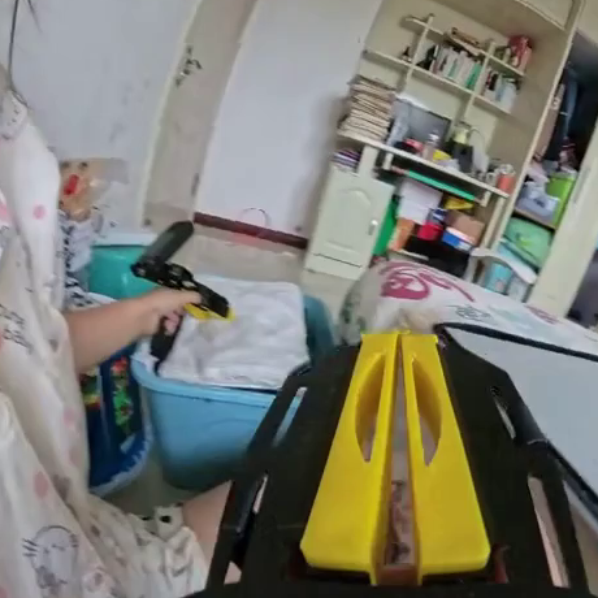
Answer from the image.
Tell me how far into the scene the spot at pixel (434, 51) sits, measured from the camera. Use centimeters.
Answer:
Maybe 519.5 cm.
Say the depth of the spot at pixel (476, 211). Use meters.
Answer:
The camera is 5.446 m from the spot at pixel (476, 211).
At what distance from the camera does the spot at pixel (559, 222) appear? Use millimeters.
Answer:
It's about 4906 mm away.
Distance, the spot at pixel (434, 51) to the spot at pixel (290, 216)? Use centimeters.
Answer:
Close to 376.2 cm.
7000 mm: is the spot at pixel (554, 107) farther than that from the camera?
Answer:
no
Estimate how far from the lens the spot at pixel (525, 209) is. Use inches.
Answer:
Looks like 198.1 in.
